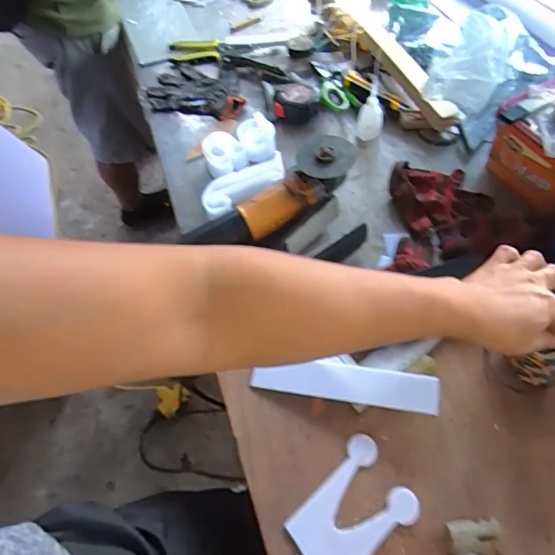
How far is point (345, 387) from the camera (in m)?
0.531
